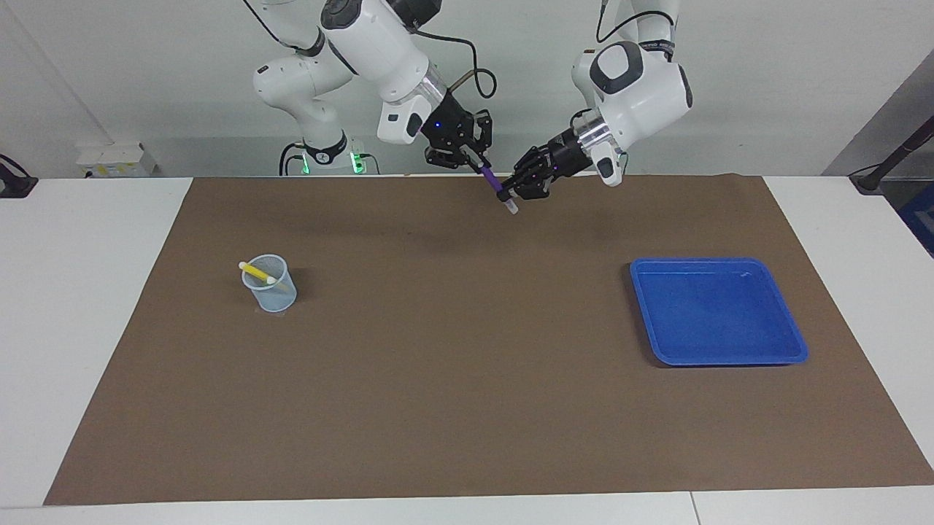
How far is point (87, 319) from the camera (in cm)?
96.6
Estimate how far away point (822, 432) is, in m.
0.863
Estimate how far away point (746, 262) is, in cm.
106.7
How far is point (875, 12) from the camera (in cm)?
155.2
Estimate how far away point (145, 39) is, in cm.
152.2
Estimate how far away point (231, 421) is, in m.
0.853
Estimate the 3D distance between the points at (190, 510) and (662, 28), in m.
1.190
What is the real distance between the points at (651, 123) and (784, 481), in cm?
68.4
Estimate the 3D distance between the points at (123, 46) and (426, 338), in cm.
152.8
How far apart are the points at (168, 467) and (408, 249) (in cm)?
63.3
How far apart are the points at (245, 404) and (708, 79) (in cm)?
190.8
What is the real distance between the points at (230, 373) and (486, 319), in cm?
53.5
